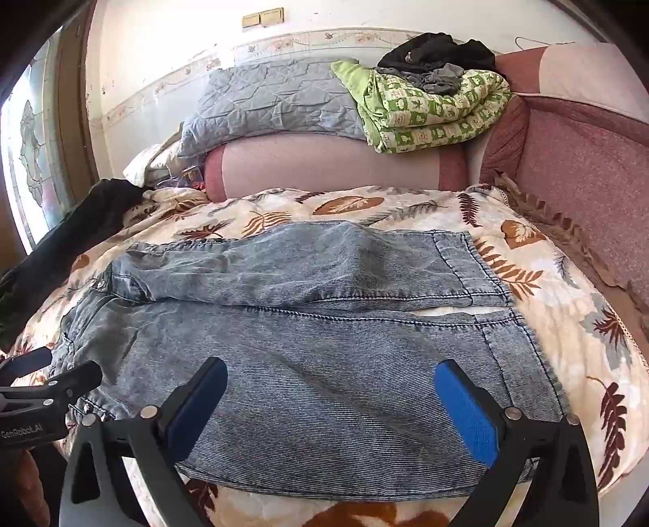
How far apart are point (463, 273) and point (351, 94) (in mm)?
533

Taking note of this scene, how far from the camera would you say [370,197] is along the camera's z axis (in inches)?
21.77

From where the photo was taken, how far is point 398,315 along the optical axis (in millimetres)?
230

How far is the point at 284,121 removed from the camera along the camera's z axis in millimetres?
558

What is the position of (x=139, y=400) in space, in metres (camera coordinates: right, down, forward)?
(-0.172, 0.104, 0.160)

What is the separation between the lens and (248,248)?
352 mm

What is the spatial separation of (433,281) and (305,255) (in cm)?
15.9

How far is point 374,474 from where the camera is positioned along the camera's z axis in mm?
121

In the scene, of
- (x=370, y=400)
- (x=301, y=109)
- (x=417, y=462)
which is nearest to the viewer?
(x=417, y=462)

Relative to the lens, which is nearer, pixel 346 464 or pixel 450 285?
pixel 346 464

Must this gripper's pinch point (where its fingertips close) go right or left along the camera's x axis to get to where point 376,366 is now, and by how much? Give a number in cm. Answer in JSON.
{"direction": "right", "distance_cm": 3.7}

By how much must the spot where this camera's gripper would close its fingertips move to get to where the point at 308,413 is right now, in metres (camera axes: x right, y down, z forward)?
(-0.016, 0.054, 0.031)

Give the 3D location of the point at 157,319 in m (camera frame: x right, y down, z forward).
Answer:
(-0.206, 0.041, 0.247)

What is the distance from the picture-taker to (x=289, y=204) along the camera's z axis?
52.0 centimetres

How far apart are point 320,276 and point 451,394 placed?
0.642 ft

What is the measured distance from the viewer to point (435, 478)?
0.352 ft

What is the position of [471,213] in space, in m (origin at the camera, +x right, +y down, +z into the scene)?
(0.304, -0.156, 0.455)

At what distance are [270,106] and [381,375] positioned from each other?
0.680 metres

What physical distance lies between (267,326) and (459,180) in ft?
2.172

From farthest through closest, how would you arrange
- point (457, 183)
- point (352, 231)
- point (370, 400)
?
point (457, 183)
point (352, 231)
point (370, 400)

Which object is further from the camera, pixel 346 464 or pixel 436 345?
pixel 436 345

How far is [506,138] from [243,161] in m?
0.769

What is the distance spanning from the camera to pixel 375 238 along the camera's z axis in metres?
0.294

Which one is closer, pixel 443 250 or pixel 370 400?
pixel 370 400

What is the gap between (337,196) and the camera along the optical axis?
57.5 centimetres

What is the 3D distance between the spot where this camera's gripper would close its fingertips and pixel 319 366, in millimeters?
74

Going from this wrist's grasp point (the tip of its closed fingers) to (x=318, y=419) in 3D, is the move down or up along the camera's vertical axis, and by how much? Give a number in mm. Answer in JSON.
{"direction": "down", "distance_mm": 56}
